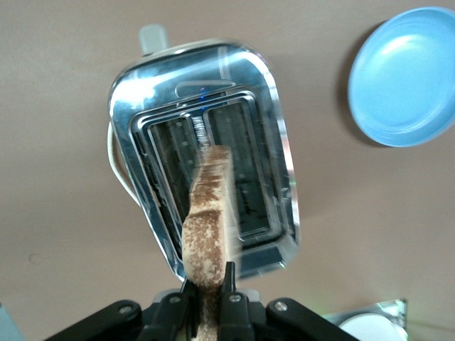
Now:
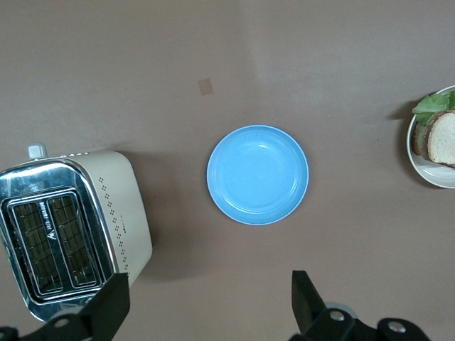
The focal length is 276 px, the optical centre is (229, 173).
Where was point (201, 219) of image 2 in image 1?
[327, 145]
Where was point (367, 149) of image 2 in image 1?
out of view
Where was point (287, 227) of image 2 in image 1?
[427, 149]
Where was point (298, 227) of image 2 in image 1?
[440, 148]
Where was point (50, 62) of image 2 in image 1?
out of view
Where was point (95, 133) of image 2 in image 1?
[189, 31]
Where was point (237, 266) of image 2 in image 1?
[363, 199]
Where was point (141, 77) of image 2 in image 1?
out of view
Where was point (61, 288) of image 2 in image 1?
hidden
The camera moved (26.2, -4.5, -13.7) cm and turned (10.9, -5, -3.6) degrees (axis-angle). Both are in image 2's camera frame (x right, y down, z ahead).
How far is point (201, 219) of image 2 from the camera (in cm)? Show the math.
In image 1: (327, 145)
Lens distortion: small
Corrected for the turn = (327, 145) rotated by (-10.9, 5, 3.6) degrees = (355, 205)
Parallax in x = 355 - 201 = 154 px
Pixels from centre = 355 - 229 = 126 px
Depth = (focal length · move right - pixels from centre · move ahead) / parallax = (276 · 26.2 - 126 · (-13.7)) / 154 = (7231.2 - (-1726.2)) / 154 = 8957.4 / 154 = 58.2 cm
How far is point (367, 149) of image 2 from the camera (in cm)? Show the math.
In image 1: out of view, so can't triangulate
Estimated depth ≈ 55.3 cm
